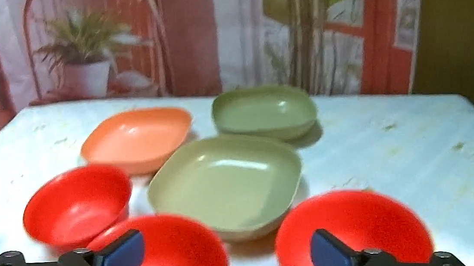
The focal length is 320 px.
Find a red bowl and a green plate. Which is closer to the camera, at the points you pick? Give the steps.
Red bowl: pixel (363, 219), depth: about 25.1 cm
Green plate: pixel (280, 112), depth: about 49.4 cm
Depths: 25.1 < 49.4
Answer: red bowl
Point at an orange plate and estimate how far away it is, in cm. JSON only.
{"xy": [136, 141], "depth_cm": 45.8}
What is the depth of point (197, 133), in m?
0.46
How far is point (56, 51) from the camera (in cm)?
69.4
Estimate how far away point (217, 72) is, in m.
0.66
